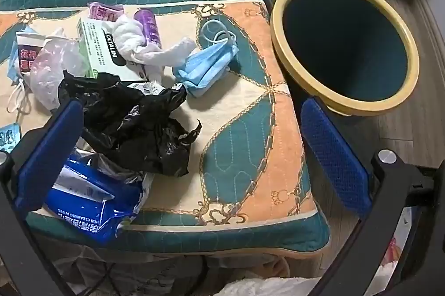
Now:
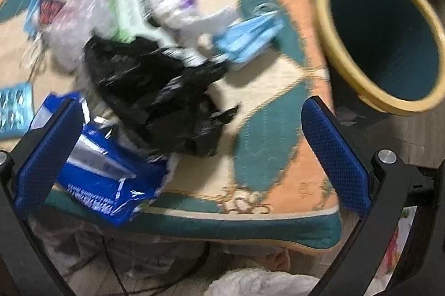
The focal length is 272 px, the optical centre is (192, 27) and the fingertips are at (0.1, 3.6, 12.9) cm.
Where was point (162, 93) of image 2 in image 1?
[125, 120]
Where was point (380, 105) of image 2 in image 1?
[344, 110]
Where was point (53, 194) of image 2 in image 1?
[46, 220]
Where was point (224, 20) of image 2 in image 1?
[183, 50]
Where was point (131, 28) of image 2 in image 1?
[101, 67]
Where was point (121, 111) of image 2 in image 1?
[91, 139]
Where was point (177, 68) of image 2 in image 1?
[137, 97]
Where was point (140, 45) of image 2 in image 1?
[105, 80]
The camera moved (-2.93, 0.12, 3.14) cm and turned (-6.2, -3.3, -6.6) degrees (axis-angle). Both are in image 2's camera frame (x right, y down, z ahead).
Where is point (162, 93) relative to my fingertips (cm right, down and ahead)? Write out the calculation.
Same point in image 1: (125, 120)
Lens distortion: too large to triangulate
Depth by eye ≈ 18.6 cm
Right of the camera = (x - centre x) * depth / focal length = (162 - 192) * 18.6 / 272 = -2.1 cm
Down from the camera = (y - centre y) * depth / focal length = (93 - 27) * 18.6 / 272 = 4.5 cm
From the fingertips = (right, down, depth) - fingertips = (-2.1, 4.5, 18.6) - (0.1, 3.6, 12.9) = (-2.2, 0.9, 5.7) cm
Is that point where the fingertips would close? no
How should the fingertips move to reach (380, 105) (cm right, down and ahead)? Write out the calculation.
Same point in image 1: (344, 110)
Lens distortion: too large to triangulate
Depth by eye ≈ 25.0 cm
Right of the camera ≈ 21.9 cm
Down from the camera ≈ 9.1 cm
From the fingertips = (right, down, depth) - fingertips = (21.9, 9.1, 25.0) - (0.1, 3.6, 12.9) = (21.8, 5.5, 12.1) cm
Is that point where the fingertips would close? no
